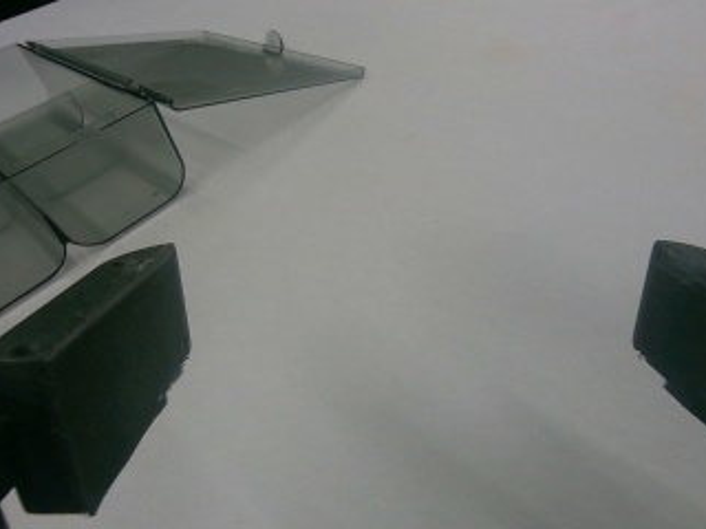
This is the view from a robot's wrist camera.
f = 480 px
depth of the surface at (667, 98)
Roughly is fine.
I'd estimate 22 cm.

depth of the surface at (623, 146)
Roughly is fine.
I'd estimate 20 cm.

depth of the surface at (590, 263)
Roughly is fine.
I'd estimate 16 cm.

depth of the surface at (495, 395)
Roughly is fine.
I'd estimate 13 cm.

depth of the surface at (43, 327)
Roughly is fine.
I'd estimate 6 cm.

depth of the surface at (629, 144)
Roughly is fine.
I'd estimate 20 cm.

Camera distance of the surface at (482, 111)? Roughly is fine.
The depth is 24 cm.

